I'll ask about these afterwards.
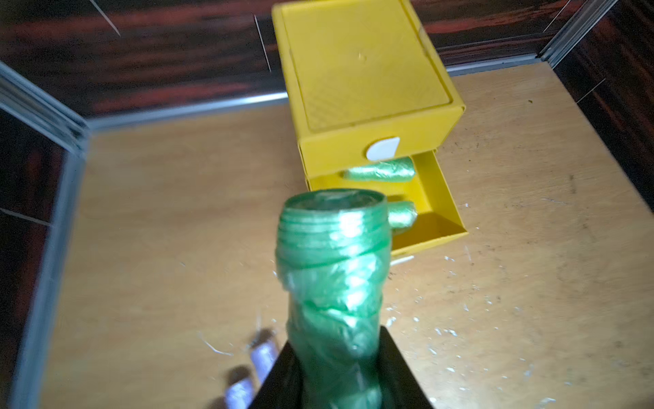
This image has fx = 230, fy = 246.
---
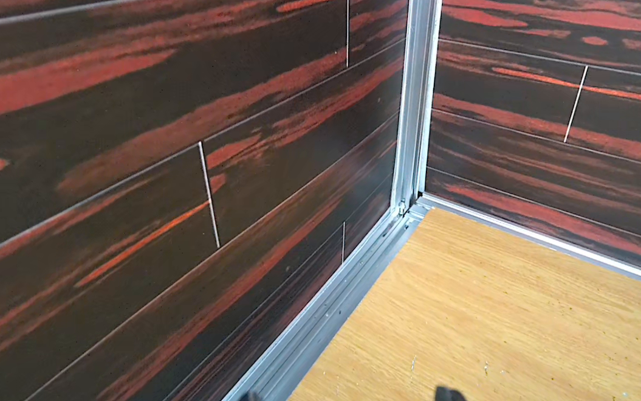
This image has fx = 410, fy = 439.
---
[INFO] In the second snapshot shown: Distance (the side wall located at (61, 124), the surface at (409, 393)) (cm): 40.0
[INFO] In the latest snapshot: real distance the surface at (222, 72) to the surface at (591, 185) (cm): 53.6
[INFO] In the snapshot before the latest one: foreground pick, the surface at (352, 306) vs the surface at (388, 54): surface at (352, 306)
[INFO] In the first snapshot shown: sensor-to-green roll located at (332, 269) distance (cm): 6.7
